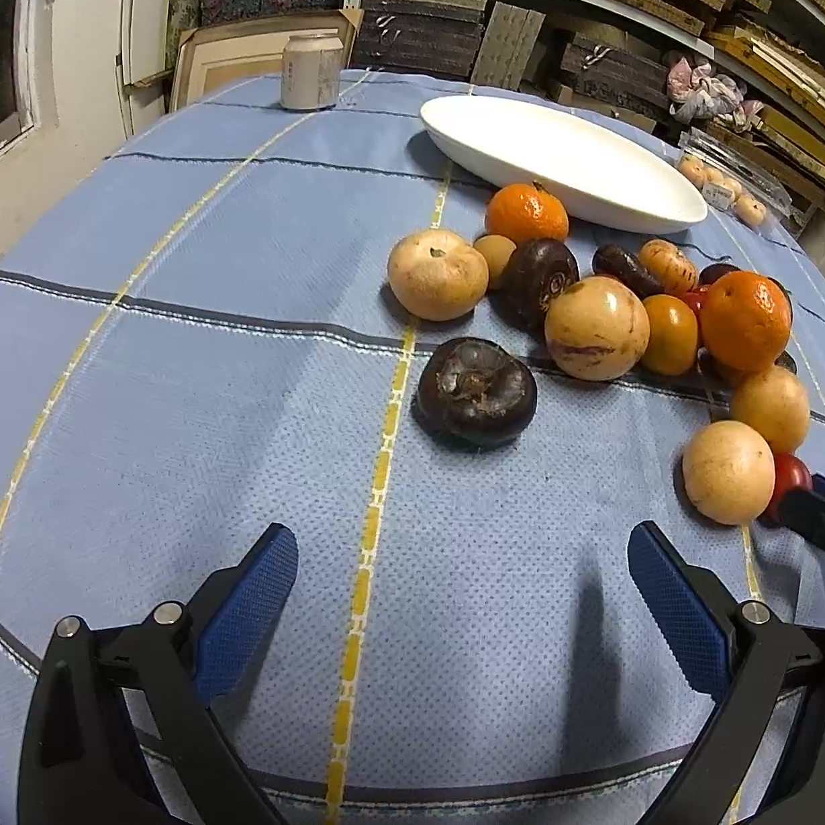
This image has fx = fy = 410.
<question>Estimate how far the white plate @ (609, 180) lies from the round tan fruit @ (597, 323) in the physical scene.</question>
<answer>0.269 meters</answer>
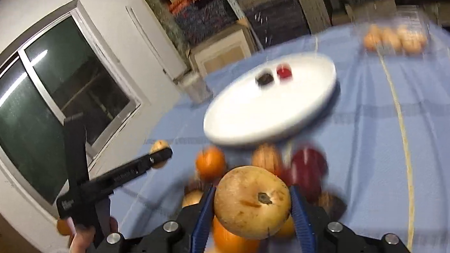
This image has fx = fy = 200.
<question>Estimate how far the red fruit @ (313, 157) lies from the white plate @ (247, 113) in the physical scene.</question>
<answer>0.208 meters</answer>
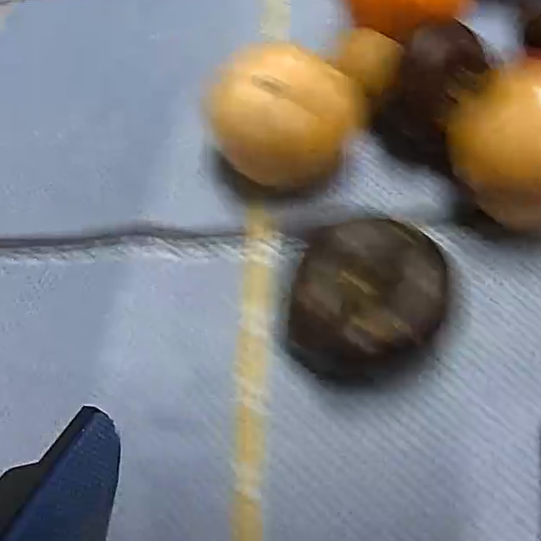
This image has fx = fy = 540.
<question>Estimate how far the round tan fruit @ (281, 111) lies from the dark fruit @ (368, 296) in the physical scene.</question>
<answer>0.056 meters</answer>
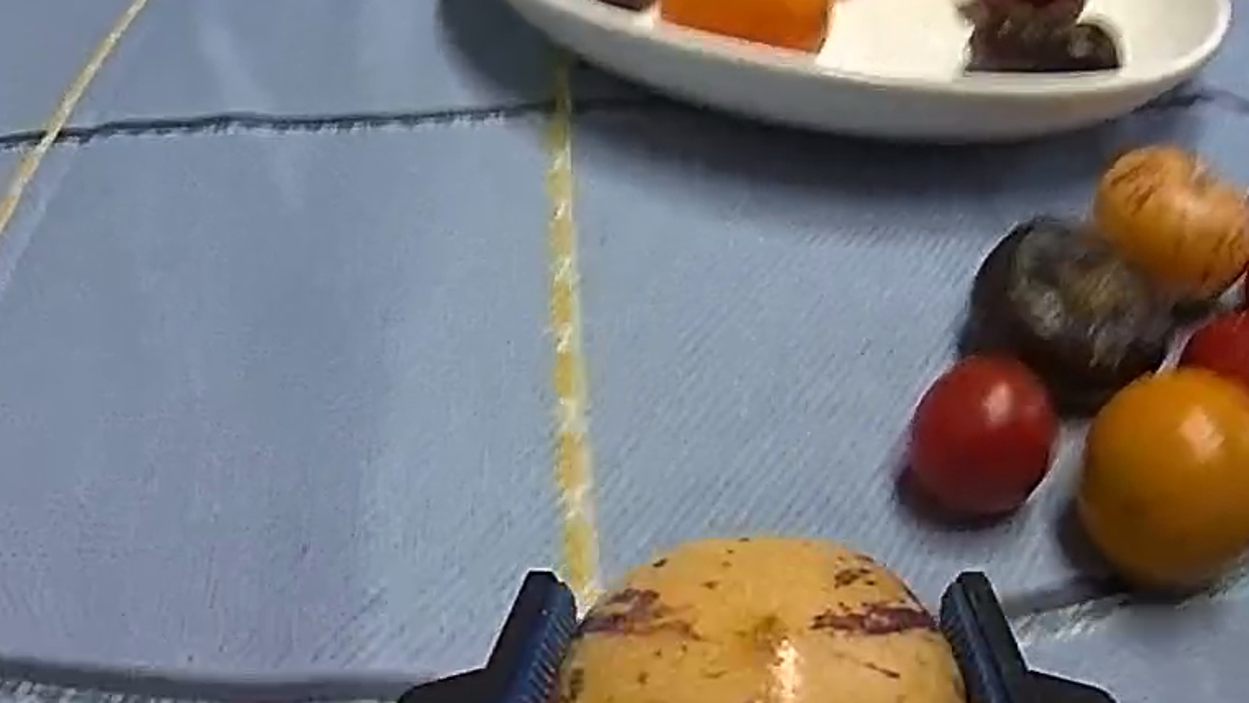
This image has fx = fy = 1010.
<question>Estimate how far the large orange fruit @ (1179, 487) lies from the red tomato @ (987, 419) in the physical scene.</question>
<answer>0.036 meters</answer>
